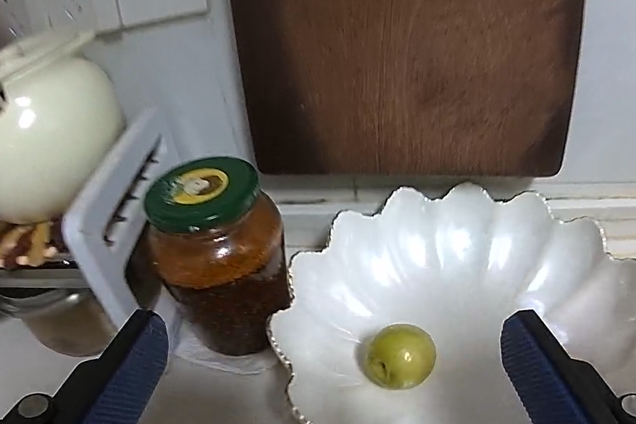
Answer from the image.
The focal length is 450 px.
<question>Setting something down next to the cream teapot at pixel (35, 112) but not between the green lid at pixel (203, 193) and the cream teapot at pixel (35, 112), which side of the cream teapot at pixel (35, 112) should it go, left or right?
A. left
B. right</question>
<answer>A</answer>
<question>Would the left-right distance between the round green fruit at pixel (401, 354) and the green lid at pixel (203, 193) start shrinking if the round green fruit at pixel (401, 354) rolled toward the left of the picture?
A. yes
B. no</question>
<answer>A</answer>
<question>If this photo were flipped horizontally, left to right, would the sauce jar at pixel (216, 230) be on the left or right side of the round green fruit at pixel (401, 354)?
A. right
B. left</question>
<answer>A</answer>
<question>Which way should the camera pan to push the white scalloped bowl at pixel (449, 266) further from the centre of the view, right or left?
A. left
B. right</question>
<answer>A</answer>
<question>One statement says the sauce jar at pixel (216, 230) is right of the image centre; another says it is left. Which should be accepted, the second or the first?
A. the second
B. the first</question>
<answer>A</answer>
